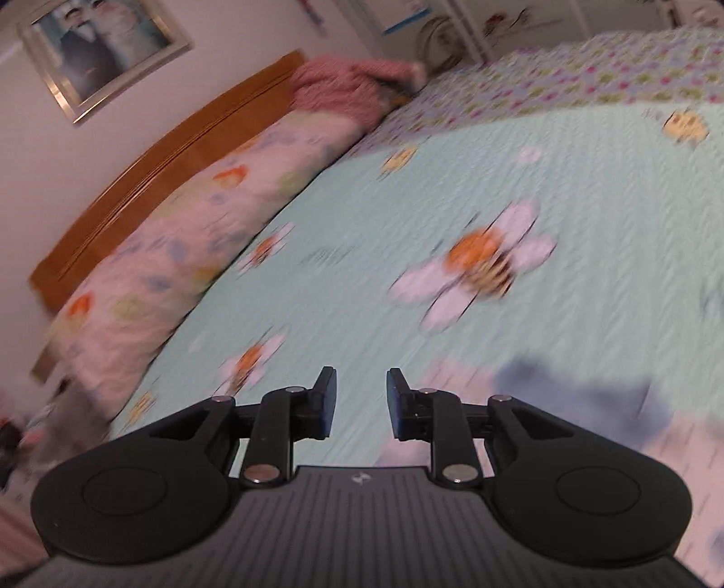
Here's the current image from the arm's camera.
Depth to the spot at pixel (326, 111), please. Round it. 107cm
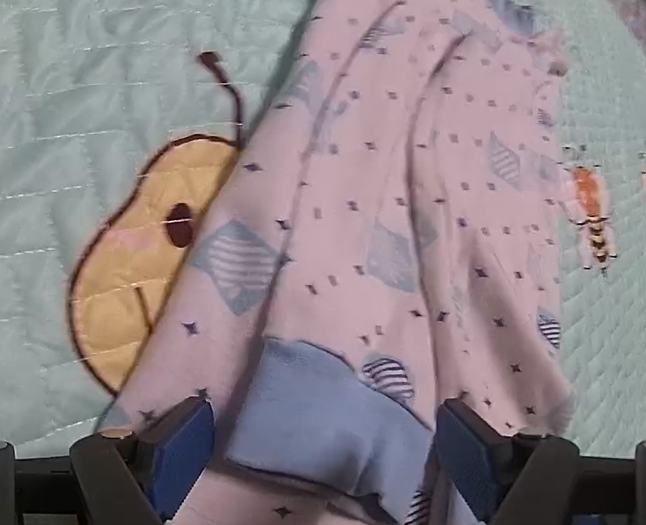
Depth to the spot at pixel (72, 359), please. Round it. 13cm
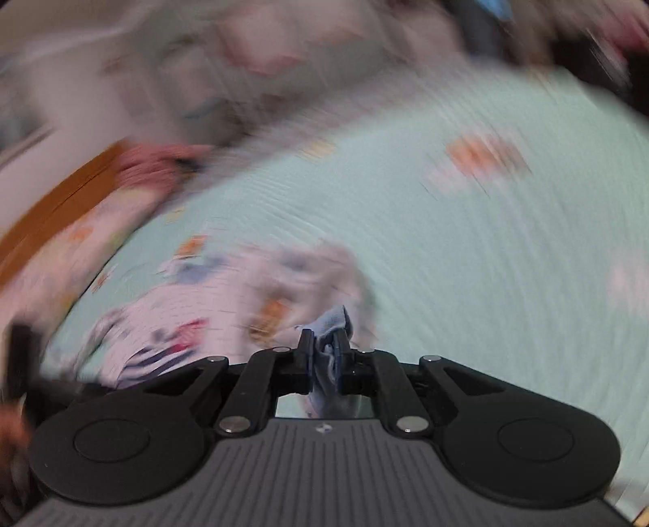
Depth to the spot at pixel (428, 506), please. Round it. 3cm
